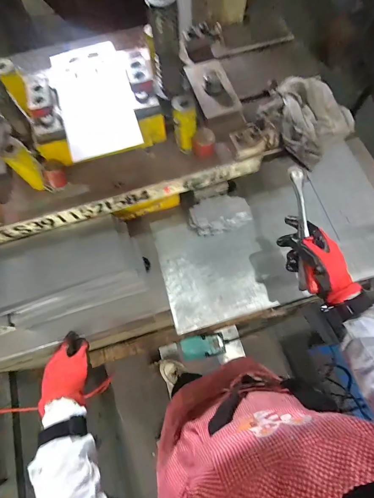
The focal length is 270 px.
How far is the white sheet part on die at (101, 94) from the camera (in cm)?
49.6
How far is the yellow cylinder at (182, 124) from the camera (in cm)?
50.5
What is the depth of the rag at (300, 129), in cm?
67.8
